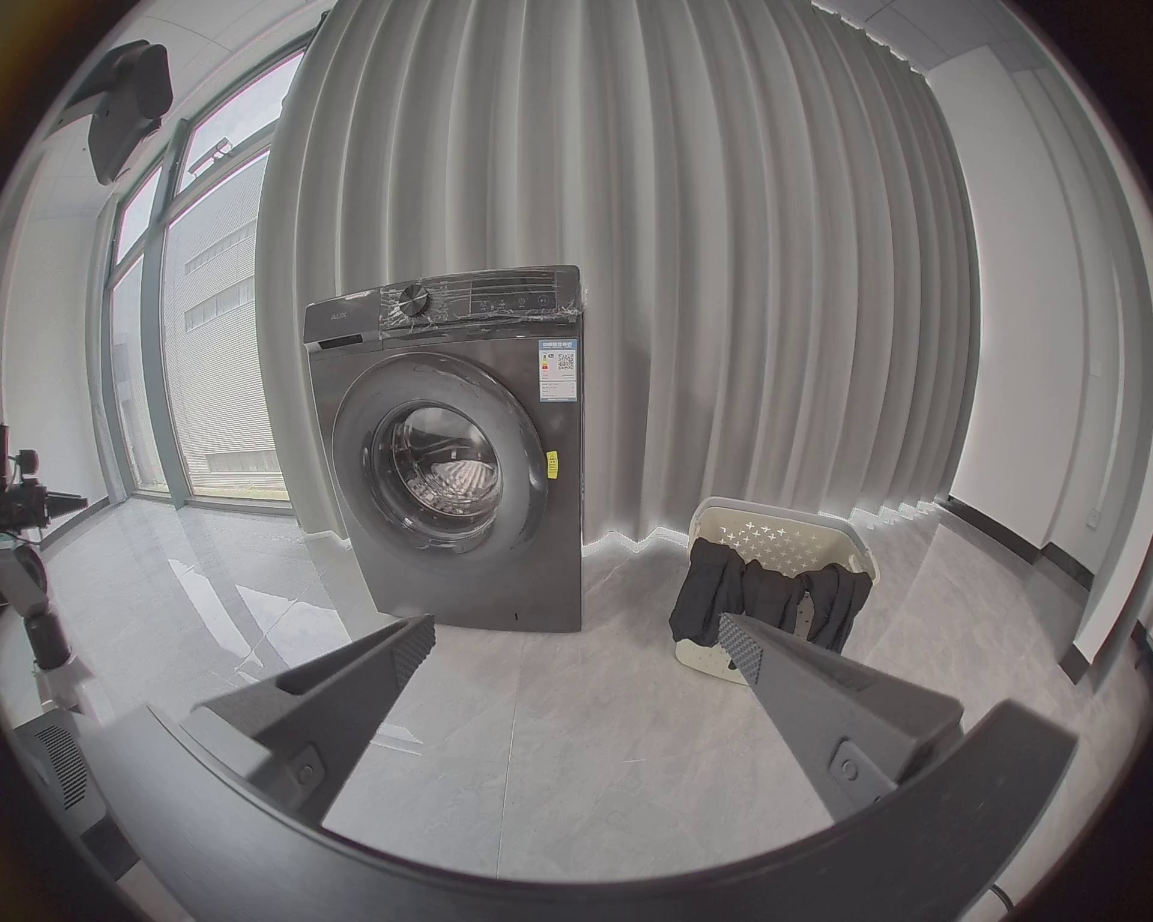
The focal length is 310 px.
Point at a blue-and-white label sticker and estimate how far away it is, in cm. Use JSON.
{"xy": [558, 353], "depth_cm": 52.4}
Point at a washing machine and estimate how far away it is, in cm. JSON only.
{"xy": [446, 385], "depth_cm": 51.2}
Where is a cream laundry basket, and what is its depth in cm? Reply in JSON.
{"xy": [790, 542], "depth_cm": 66.1}
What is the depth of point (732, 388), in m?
1.011
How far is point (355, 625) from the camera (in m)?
0.721
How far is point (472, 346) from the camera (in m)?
0.518
